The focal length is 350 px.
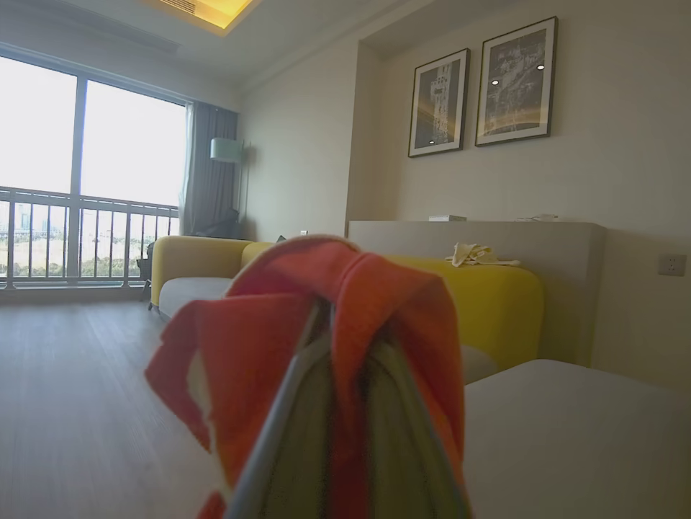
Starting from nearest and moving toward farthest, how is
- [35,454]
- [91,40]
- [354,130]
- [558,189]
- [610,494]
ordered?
[610,494]
[35,454]
[558,189]
[354,130]
[91,40]

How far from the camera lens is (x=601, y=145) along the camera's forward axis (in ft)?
4.933

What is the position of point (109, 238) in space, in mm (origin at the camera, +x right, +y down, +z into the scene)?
(-2064, -180, 3120)

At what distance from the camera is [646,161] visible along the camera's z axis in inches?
54.19

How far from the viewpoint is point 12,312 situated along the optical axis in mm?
2478

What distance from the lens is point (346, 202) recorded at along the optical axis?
2366 mm

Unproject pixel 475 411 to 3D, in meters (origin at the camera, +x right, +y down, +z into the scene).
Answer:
(0.276, 0.323, 0.748)

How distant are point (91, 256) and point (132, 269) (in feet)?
1.110

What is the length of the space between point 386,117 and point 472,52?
691 millimetres

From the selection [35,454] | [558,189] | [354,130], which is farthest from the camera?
[354,130]

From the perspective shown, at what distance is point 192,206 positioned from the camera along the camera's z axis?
132.04 inches

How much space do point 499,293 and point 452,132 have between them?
1.191 metres

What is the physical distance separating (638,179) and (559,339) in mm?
754

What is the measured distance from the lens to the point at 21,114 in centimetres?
268.5

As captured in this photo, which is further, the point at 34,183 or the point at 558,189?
the point at 34,183

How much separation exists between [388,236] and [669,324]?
1.309 meters

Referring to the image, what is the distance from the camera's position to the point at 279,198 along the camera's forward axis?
2967 mm

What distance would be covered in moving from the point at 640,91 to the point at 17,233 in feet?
13.335

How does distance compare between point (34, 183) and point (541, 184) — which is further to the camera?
point (34, 183)

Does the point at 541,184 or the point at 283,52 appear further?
the point at 283,52

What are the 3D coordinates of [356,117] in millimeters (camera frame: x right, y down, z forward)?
(74, -960, 2365)

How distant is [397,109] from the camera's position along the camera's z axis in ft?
7.914

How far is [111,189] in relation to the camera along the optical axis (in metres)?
3.108
